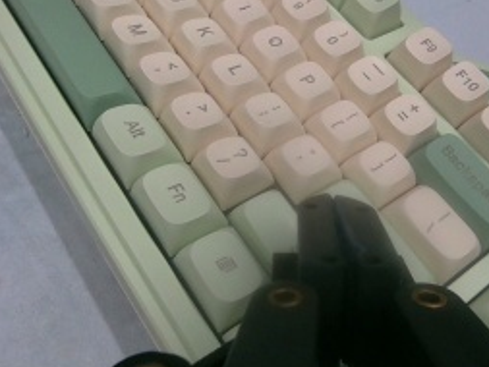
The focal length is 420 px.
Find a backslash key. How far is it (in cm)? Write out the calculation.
Location: (437, 225)
Edges: (404, 196), (464, 266)
Span in pixels = √((464 - 404)² + (266 - 196)²) = 92 px
Physical span ≈ 2.6 cm
Depth = focal length · physical span / span in pixels = 420 · 2.6 / 92 = 11.9 cm
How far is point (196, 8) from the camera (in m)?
0.143
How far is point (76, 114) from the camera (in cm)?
12.3
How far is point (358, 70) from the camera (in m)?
0.138
